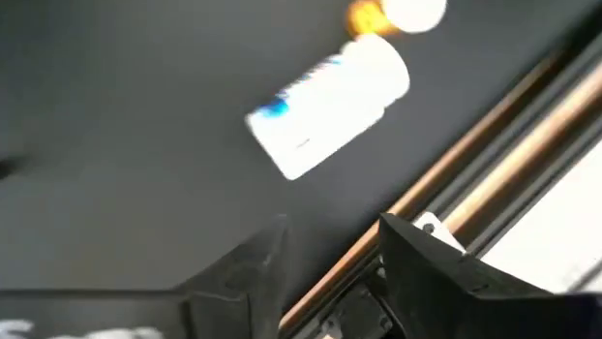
Is the surface at [332, 313] more in the foreground than the surface at [96, 242]? Answer yes or no.
=> No.
If you measured from the camera, would the surface at [22, 236] or the surface at [524, 165] be closer?
=> surface at [22, 236]
Estimate depth: the wooden rail at pixel [523, 158]. I need it in m. Digits only.
=> 0.247
What's the camera's distance to the surface at [543, 196]? I need it in m. Digits only.
=> 0.258
The surface at [543, 196] from the wooden rail at pixel [523, 158], distance? I need it in m. Digits only.
=> 0.041
Camera-to-surface at [289, 278] range? I need it in m. Digits only.
=> 0.232
How far apart are the surface at [524, 165] and the surface at [264, 298] in real space, point to point? I need it in m. Digits only.
=> 0.261
